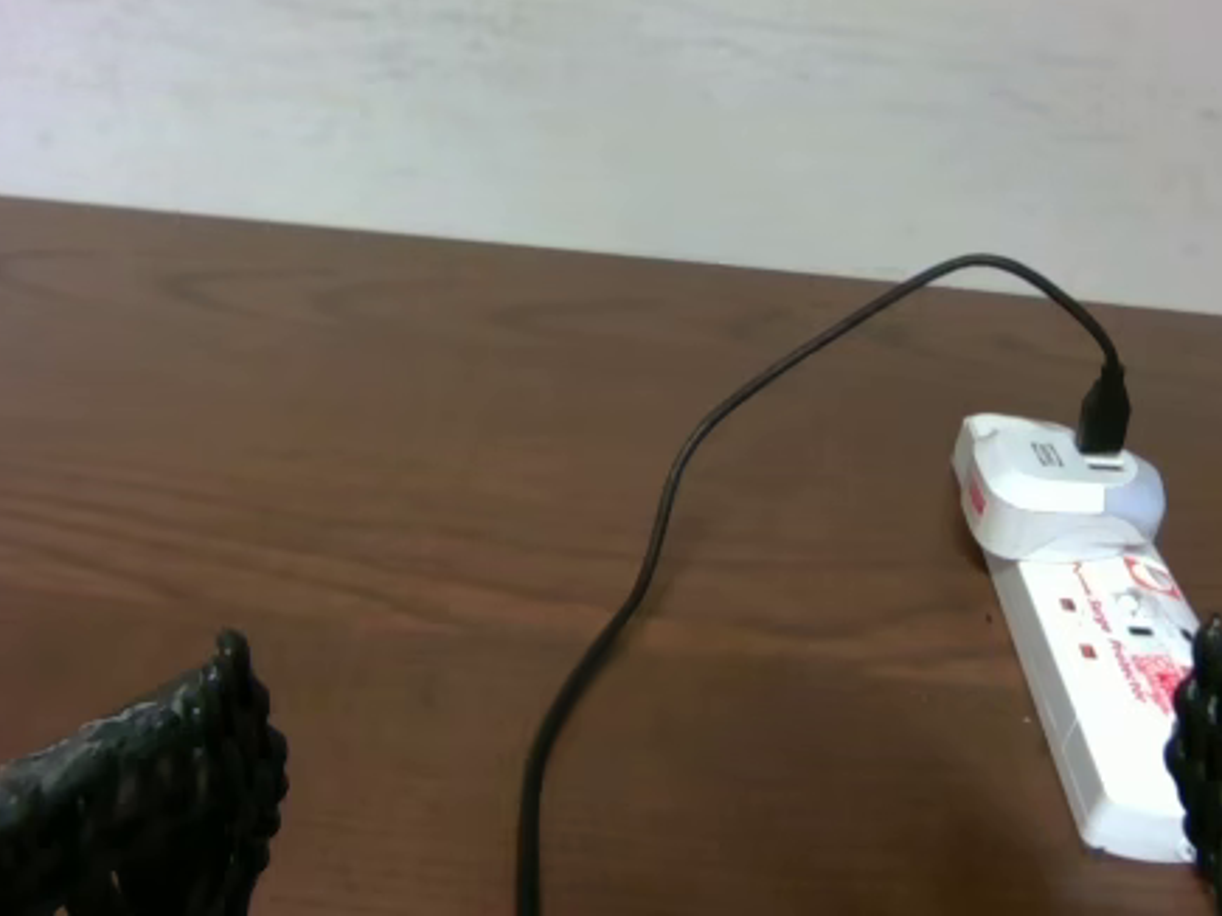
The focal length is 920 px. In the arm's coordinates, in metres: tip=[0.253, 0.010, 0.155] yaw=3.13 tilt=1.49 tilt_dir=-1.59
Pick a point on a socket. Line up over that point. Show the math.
Socket: at (1108, 656)
Spot straight below the gripper: below the image
Offset right in the image ≈ 0.140 m
Offset up in the image ≈ 0.159 m
Image right, in the arm's axes = (cos(yaw), sin(yaw)) = (cos(3.13), sin(3.13)) = (-1.000, 0.012)
Image up, in the arm's axes = (-sin(yaw), cos(yaw)) = (-0.012, -1.000)
Move = offset right × image right + offset up × image up = 0.140 × (-1.000, 0.012) + 0.159 × (-0.012, -1.000) = (-0.142, -0.157) m
Target = tip + move = (0.253, 0.010) + (-0.142, -0.157) = (0.111, -0.147) m
Distance to move = √((-0.142)² + (-0.157)²) = 0.212 m
Lined up to begin with (within 0.02 m)? 0.212 ≥ 0.02, so no
